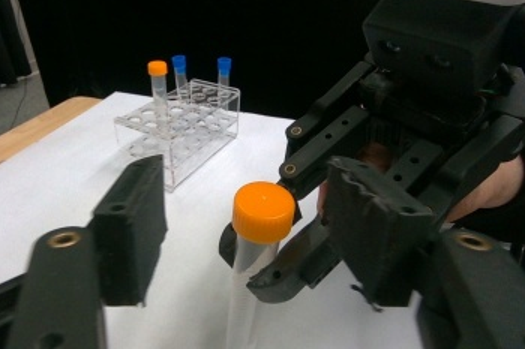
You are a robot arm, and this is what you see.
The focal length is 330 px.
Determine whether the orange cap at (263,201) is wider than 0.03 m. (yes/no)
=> no
